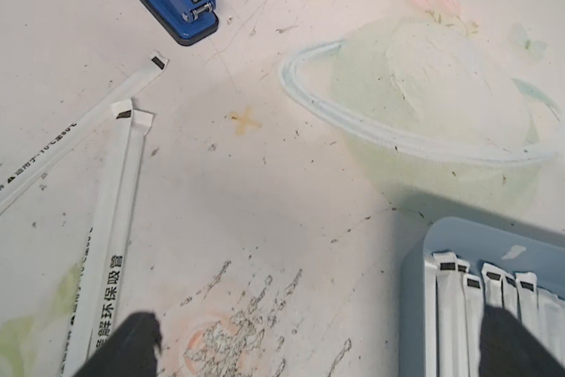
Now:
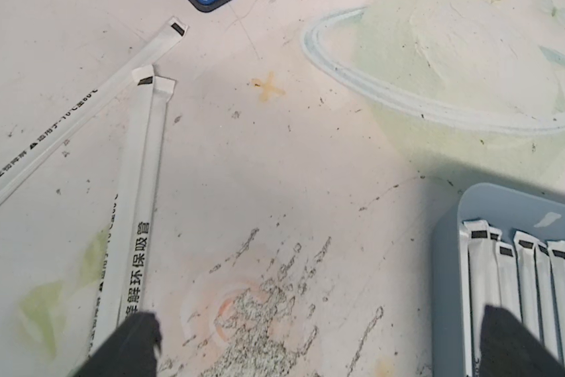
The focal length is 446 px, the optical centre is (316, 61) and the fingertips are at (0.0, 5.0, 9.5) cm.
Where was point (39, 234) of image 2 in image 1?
[13, 268]
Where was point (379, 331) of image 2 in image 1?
[347, 364]
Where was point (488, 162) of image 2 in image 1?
[459, 194]
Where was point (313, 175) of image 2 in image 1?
[286, 207]
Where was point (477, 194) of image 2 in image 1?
[445, 227]
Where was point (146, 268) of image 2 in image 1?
[118, 301]
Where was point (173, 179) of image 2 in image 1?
[148, 211]
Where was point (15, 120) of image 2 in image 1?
out of view
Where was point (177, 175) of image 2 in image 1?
[152, 207]
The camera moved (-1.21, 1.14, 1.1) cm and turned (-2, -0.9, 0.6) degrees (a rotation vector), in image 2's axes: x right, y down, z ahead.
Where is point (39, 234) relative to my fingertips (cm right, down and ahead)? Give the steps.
Same point in image 1: (13, 268)
Lens distortion: small, but non-square pixels can throw off triangulation
Depth by eye ≈ 22.4 cm
Right of the camera ≈ -13.9 cm
Down from the camera ≈ 8.1 cm
Offset = (right, down, depth) − fingertips = (-13.9, 8.1, 22.4) − (0.0, 5.0, 9.5) = (-13.9, 3.1, 12.9) cm
Between the fingers? no
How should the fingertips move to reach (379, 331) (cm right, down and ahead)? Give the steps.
Same point in image 1: (347, 364)
Lens distortion: small
Without the rotation = (347, 364) rotated by (2, 0.9, -0.6) degrees = (356, 342)
Shift in x = 356 − 379 = -23 px
Pixels from centre = 356 − 316 = 40 px
Depth = (focal length × move right − pixels from centre × move ahead) ÷ shift = (446 × (-1.21) − 40 × 1.1) ÷ (-23) = (-539.66 − 44) ÷ (-23) = -583.66 ÷ (-23) = 25.4 cm
Right of the camera ≈ 3.6 cm
Down from the camera ≈ 14.3 cm
Offset = (right, down, depth) − fingertips = (3.6, 14.3, 25.4) − (0.0, 5.0, 9.5) = (3.6, 9.3, 15.9) cm
Between the fingers? no
